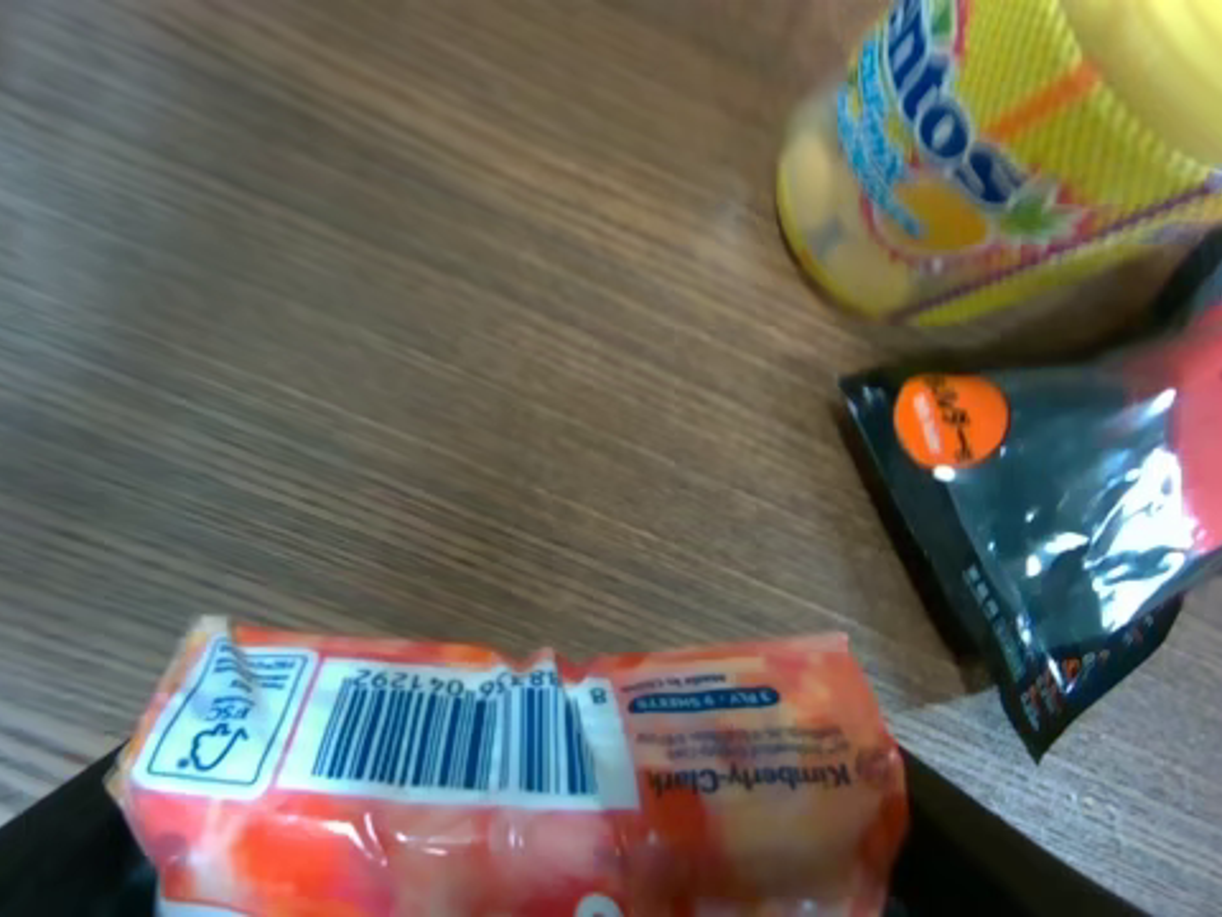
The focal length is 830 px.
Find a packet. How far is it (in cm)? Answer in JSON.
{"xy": [355, 778], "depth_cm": 6.4}
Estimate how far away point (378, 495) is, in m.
0.15
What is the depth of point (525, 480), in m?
0.16
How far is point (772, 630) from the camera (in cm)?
16.2
